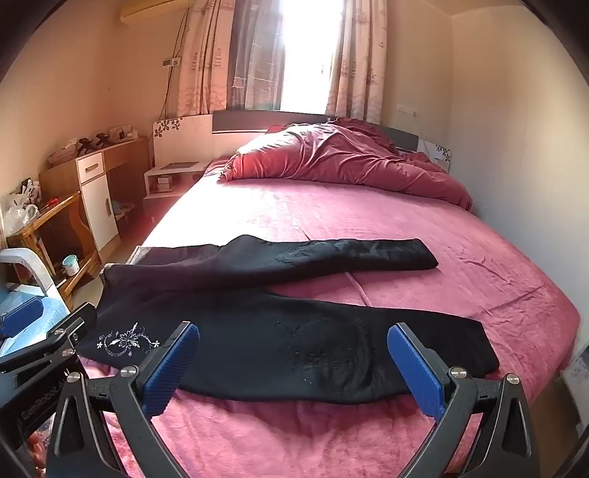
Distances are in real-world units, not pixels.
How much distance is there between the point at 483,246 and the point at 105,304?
1280 millimetres

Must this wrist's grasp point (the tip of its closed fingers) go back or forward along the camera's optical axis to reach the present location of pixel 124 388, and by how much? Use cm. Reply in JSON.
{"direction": "back", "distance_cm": 7.6}

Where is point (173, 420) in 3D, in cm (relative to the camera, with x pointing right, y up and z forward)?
(-15.9, -22.0, 21.1)

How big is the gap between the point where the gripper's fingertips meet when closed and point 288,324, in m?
0.248

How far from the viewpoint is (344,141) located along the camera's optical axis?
49.12 inches

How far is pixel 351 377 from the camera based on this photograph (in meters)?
0.293

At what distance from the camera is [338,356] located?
0.324m

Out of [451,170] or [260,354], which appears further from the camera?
[451,170]

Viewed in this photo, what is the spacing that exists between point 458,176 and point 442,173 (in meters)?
0.979

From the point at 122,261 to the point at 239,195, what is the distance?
1.039 m

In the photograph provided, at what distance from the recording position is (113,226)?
4.281ft

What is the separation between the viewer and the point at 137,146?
156.5cm

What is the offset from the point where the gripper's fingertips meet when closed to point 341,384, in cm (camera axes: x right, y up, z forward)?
(7.0, -14.9, 15.4)

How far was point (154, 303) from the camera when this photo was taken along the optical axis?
0.367 metres

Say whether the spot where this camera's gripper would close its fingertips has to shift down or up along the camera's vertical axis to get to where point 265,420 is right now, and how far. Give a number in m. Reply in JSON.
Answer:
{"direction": "down", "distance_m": 0.179}

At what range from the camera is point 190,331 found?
0.342 feet

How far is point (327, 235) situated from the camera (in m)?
0.657

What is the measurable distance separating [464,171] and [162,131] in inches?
117.63

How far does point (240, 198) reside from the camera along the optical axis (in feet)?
2.911

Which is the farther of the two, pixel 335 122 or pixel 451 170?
pixel 451 170

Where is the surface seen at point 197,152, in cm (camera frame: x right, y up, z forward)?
(-80.9, 89.3, 167.4)

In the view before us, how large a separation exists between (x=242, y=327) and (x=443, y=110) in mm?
2908

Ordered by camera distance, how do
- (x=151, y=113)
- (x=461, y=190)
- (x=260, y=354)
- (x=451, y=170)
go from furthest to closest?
(x=451, y=170) > (x=151, y=113) > (x=461, y=190) > (x=260, y=354)

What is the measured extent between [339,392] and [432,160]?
2.434m

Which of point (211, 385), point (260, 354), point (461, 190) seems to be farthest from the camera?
point (461, 190)

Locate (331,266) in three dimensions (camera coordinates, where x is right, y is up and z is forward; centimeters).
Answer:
(8.4, -2.0, 47.1)

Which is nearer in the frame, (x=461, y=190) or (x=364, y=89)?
(x=461, y=190)
